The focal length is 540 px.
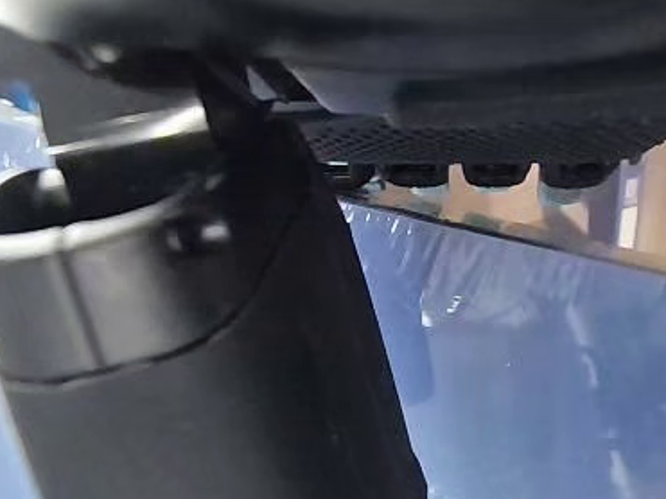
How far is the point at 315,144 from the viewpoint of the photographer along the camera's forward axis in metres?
0.076

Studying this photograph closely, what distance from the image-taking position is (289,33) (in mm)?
47

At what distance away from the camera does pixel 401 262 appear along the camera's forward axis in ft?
0.401

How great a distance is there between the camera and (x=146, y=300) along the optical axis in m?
0.044

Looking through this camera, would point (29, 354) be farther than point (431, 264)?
No

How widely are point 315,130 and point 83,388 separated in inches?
1.59

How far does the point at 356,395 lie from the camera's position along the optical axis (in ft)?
0.191

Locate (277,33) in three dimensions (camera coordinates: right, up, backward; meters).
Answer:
(-0.004, 0.017, -0.047)

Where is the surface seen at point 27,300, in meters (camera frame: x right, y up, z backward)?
(-0.023, -0.004, -0.045)

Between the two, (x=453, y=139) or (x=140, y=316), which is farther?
(x=453, y=139)

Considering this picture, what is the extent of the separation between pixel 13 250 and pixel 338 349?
29 millimetres

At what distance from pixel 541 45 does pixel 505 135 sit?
2.5cm

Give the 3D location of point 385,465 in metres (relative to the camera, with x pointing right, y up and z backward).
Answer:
(0.006, -0.026, -0.062)

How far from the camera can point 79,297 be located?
1.74 inches

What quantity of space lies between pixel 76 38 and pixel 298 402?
35mm

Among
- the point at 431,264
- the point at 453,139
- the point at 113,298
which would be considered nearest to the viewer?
the point at 113,298

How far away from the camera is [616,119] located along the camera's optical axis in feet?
0.206

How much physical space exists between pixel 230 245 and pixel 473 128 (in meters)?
0.032

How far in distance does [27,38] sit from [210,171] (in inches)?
0.73

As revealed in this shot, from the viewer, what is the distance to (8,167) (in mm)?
126

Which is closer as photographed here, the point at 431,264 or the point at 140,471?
the point at 140,471

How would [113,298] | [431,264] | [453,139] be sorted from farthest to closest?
[431,264], [453,139], [113,298]

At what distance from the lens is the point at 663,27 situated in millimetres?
45
